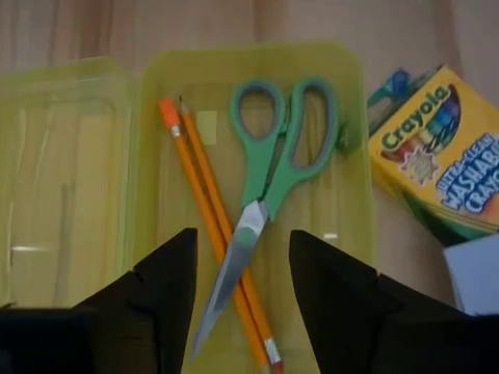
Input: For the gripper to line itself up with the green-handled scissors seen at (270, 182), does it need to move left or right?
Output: right
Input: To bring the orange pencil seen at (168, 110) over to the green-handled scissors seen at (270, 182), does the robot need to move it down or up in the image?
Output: down
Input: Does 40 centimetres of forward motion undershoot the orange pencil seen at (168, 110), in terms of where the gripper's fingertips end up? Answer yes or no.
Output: no
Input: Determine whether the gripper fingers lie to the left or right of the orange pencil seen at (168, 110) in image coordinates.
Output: right
